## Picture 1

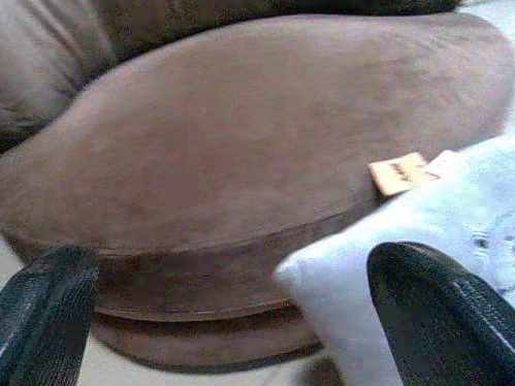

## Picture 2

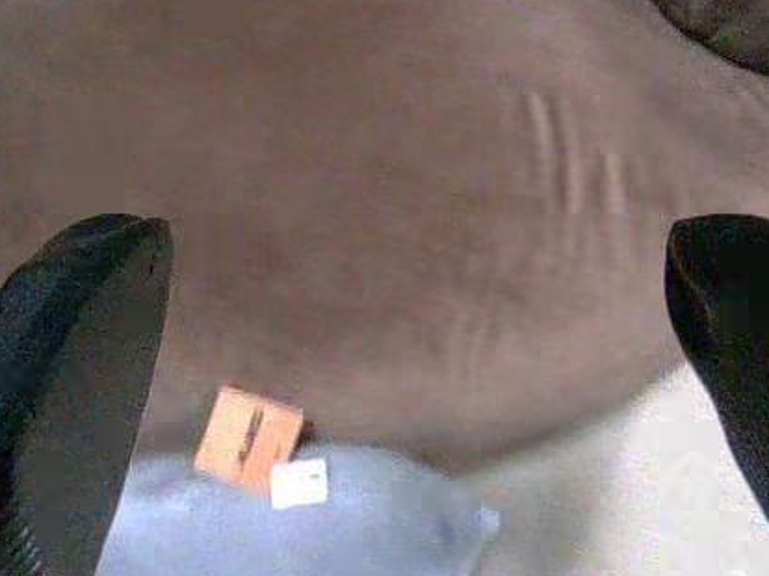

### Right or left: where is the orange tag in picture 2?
left

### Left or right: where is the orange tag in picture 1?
right

